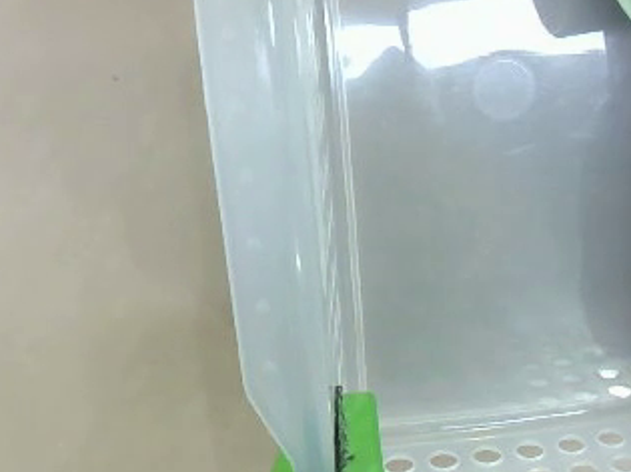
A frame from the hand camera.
Say how far the spot at pixel (525, 17) is from the basket wall at (263, 227). 10.7 centimeters
Report the depth value at the spot at pixel (83, 109). 17.7 centimeters
What depth does the camera see the spot at pixel (291, 123) at? 9.5 centimeters
Is the basket wall at (263, 227) further back in the scene than the spot at pixel (9, 191)? no
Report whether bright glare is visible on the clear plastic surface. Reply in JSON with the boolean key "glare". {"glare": true}
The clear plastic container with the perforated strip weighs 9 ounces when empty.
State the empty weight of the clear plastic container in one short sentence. The clear plastic container weighs 9 ounces when empty.
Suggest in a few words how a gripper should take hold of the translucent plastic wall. Pinch its top edge gently.
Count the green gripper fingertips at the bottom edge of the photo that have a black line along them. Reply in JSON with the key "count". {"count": 1}
